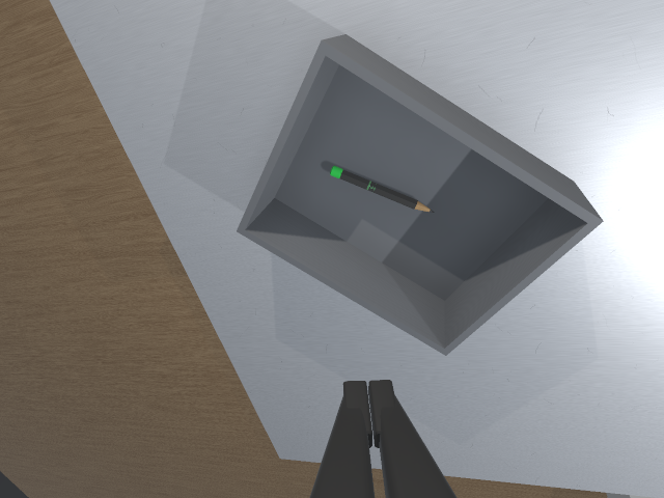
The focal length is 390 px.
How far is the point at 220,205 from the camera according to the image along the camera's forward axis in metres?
0.407

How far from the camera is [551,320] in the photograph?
37.9 centimetres

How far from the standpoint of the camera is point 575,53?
0.874ft

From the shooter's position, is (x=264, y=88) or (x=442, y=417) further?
(x=442, y=417)

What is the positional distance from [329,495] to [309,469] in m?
2.608

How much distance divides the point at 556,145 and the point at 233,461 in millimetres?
2807

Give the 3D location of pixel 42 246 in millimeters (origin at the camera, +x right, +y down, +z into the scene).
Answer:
(-1426, -13, 1898)

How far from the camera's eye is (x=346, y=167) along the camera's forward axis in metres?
0.347

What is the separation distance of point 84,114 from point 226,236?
1392 mm

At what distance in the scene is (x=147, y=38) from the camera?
334 millimetres

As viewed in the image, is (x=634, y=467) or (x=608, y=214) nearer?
(x=608, y=214)

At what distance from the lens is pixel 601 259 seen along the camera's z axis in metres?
0.336

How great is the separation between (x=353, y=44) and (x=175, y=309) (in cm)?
185.0

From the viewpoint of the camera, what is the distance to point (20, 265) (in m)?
2.019

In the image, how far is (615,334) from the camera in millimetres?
370

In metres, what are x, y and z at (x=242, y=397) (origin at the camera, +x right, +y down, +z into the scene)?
(-0.498, 0.827, 2.144)

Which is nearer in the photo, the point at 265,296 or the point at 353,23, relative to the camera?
the point at 353,23
